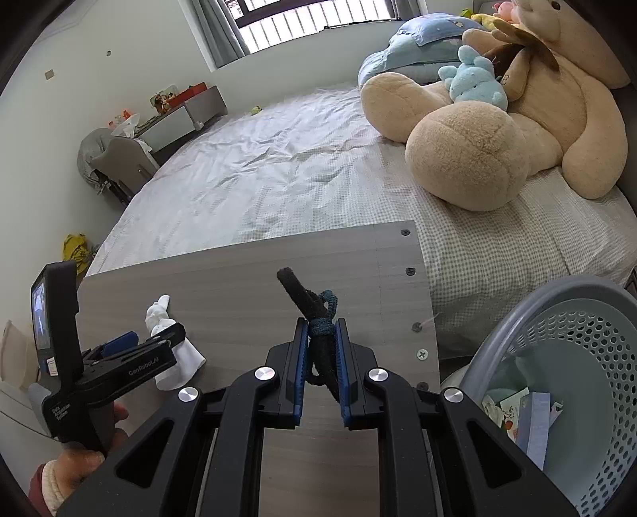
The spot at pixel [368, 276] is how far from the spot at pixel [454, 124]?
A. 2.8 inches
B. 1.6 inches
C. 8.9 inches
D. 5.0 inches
C. 8.9 inches
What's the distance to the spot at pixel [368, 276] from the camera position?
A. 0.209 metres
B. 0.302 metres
A. 0.209 metres
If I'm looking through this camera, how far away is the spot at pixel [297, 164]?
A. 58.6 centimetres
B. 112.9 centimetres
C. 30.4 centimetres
A. 58.6 centimetres
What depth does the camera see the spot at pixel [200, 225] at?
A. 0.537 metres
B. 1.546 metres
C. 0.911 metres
A. 0.537 metres
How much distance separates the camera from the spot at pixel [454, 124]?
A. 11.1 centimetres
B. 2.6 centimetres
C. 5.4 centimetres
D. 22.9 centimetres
D. 22.9 centimetres
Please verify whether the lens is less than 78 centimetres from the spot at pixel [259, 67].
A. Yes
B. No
B. No
